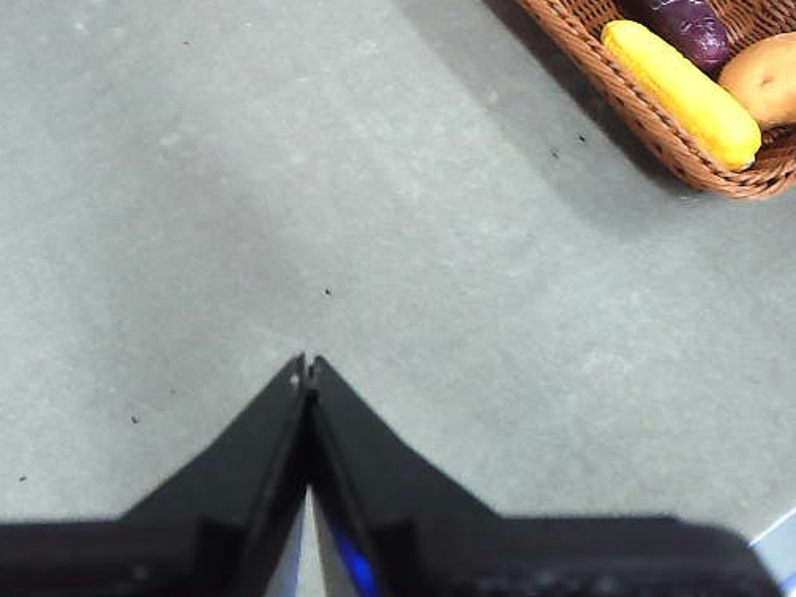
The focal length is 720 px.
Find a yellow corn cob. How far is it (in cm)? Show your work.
Location: (690, 95)
Opposite edges: (616, 21), (754, 158)
Span in the image = sqrt((754 - 616)**2 + (158 - 21)**2) = 194 px
Actual span ~ 12.9 cm
Distance from the camera = focal length * actual span / span in the image = 720 * 12.9 / 194 = 47.9 cm
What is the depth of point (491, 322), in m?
0.464
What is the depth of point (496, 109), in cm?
53.1
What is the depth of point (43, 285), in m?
0.494
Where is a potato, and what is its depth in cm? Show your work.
Location: (760, 76)
Opposite edges: (759, 41), (759, 125)
Span in the image = 125 - 41 = 84 px
Actual span ~ 5.7 cm
Distance from the camera = focal length * actual span / span in the image = 720 * 5.7 / 84 = 48.9 cm
